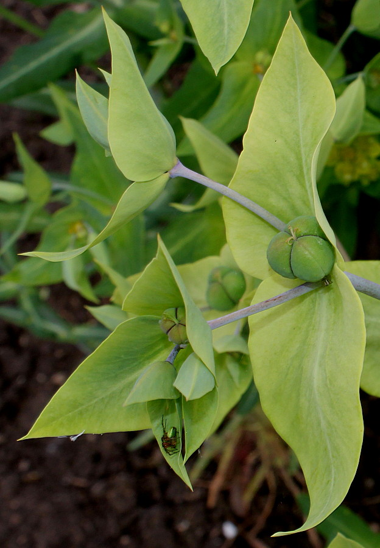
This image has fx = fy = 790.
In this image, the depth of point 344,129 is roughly 8.9 inches.
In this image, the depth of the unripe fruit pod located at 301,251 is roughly 6.4 inches.
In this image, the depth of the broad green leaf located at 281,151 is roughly 6.9 inches.
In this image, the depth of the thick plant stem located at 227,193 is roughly 6.7 inches.
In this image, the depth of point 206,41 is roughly 6.4 inches.
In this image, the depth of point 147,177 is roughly 6.7 inches.
